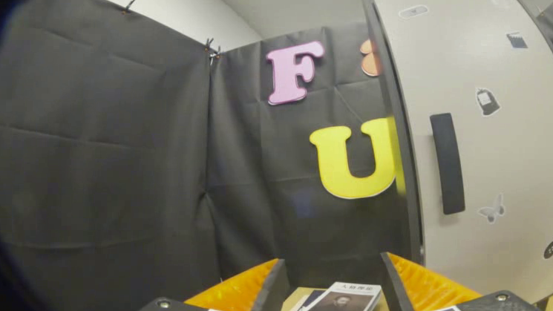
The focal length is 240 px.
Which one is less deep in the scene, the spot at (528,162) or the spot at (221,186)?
the spot at (528,162)
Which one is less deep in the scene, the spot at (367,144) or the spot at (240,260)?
the spot at (367,144)
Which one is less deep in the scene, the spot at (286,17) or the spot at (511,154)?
the spot at (511,154)
